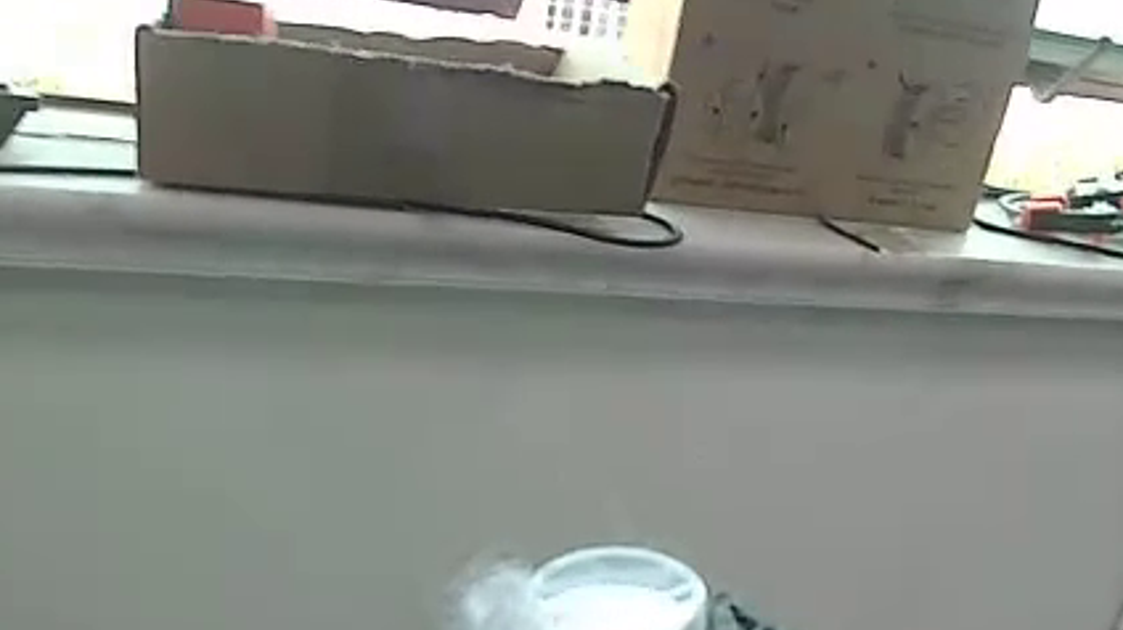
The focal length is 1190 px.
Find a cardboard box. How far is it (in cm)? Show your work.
Position in the image: (327, 115)
Opposite edges: (139, 99), (661, 140)
Apparent size = √((661 − 139)² + (140 − 99)²) = 524 px
True size ≈ 17.5 cm
Depth = focal length × true size / apparent size = 1190 × 17.5 / 524 = 39.7 cm
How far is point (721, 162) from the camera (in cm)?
50.2
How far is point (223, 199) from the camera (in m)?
0.390
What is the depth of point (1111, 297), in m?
0.570
